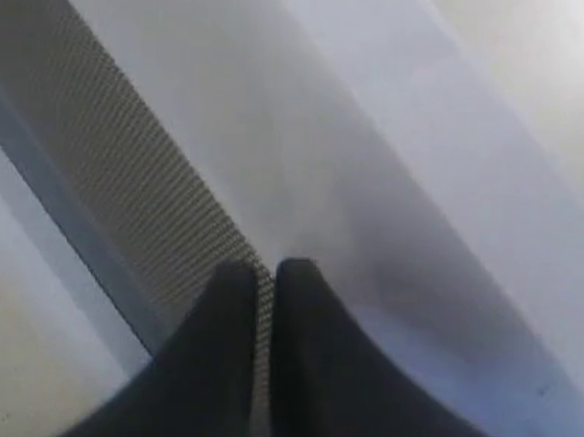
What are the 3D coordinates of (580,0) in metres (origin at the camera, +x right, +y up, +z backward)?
(0.219, 0.166, -0.561)

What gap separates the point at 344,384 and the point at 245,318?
2.3 cm

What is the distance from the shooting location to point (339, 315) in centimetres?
10.0

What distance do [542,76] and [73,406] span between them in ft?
1.227

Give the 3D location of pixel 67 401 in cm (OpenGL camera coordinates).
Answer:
(-9.3, -7.5, -31.7)

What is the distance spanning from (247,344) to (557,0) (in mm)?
533

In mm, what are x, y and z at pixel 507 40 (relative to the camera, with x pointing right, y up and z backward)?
(150, 124, -512)

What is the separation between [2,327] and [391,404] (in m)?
0.274

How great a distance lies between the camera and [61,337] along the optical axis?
1.054 feet

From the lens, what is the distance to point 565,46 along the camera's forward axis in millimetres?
536

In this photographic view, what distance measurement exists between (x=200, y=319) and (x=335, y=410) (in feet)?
0.087

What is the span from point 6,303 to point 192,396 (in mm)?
266

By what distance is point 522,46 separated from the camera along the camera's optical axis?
0.516 m

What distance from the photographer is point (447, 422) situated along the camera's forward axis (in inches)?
2.92

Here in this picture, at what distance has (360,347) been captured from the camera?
91mm

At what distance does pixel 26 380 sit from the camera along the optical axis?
31.4cm

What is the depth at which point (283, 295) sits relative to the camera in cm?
10.6

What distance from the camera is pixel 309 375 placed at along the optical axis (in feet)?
0.280
